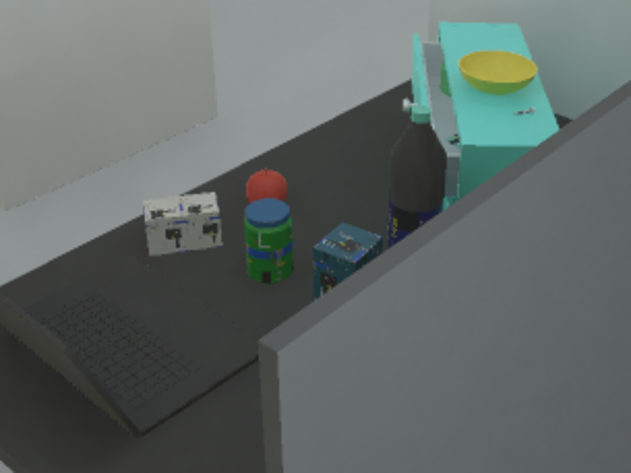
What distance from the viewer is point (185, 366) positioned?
1341 millimetres

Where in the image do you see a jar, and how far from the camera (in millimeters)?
(267,240), 1459 millimeters

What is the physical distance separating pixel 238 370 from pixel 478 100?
0.612 meters

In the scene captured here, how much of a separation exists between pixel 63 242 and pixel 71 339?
1.532 metres

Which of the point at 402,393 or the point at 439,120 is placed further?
the point at 439,120

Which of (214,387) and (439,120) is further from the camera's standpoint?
(439,120)

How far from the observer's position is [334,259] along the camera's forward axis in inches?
49.64

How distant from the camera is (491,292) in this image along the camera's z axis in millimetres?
915

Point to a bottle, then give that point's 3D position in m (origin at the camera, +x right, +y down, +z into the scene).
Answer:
(416, 176), at (0.153, -0.091, 1.366)

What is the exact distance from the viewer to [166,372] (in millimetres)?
1330

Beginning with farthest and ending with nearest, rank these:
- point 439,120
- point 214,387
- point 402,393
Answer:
1. point 439,120
2. point 214,387
3. point 402,393

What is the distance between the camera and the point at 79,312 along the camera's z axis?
144.6 centimetres

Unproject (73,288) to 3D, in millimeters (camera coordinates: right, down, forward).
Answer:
(-379, 80, 1499)

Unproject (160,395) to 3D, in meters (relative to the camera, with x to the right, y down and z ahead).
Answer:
(-0.210, 0.218, 1.295)

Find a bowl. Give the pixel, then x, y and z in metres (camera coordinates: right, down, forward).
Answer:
(499, 71), at (0.333, -0.300, 1.612)

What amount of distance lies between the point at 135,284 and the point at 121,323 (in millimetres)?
98

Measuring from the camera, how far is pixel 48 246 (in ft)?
9.351

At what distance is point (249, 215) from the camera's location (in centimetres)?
145.6

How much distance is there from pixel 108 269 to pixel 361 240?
0.474 metres

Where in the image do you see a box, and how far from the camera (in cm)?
(183, 224), 156.3 cm

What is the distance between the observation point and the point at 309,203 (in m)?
1.715
